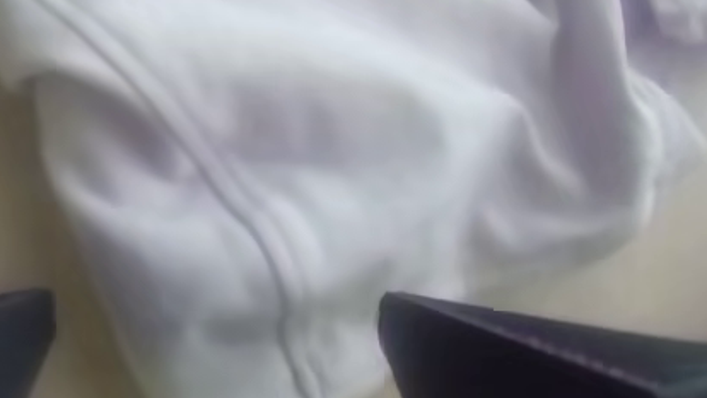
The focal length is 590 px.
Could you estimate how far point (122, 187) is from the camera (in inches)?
4.12

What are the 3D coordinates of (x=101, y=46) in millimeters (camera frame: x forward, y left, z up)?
(101, 47, 29)

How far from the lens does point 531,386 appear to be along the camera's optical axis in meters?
0.07

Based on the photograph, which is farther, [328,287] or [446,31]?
[446,31]

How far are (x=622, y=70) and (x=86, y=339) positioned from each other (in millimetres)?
169

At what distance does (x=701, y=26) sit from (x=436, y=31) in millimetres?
121

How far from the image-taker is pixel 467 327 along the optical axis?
0.281 ft

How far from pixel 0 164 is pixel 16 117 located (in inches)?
0.48

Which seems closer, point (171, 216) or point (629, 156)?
point (171, 216)

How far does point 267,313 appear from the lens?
11.2 cm

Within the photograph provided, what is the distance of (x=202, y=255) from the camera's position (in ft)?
0.35

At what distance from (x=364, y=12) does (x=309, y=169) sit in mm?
42

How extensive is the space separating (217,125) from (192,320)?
3.8 centimetres

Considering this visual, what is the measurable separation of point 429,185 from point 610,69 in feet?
0.28

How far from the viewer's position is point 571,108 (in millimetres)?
171

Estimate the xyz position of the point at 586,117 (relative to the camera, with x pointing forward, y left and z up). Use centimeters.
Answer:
(17.0, -7.3, 2.3)

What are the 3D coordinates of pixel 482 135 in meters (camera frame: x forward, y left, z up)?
(0.136, -0.031, 0.014)

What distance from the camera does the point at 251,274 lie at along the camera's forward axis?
109 mm

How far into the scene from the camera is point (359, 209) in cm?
12.0

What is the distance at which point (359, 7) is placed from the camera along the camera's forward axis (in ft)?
0.43
